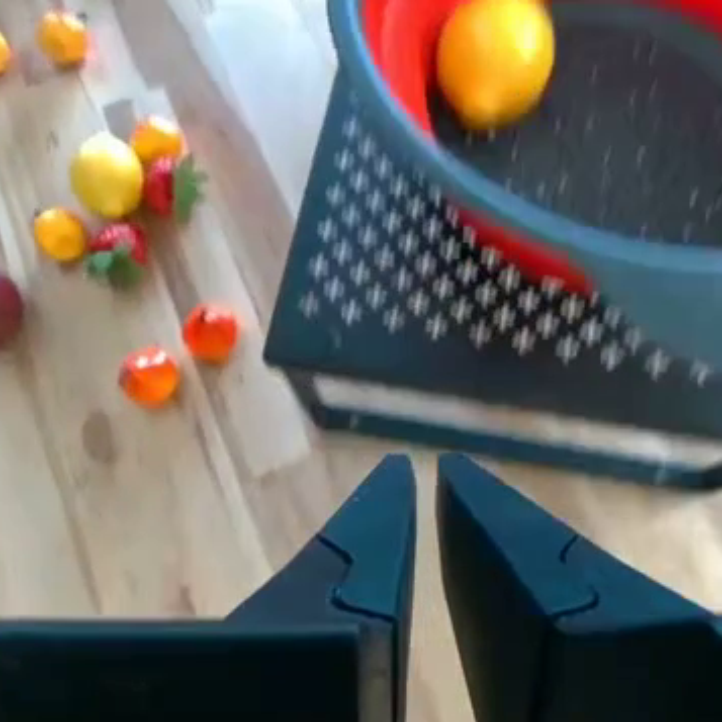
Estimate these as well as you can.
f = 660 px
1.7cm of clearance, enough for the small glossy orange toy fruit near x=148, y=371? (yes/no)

no

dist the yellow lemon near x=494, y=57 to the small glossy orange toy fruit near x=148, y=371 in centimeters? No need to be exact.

It's about 23cm.

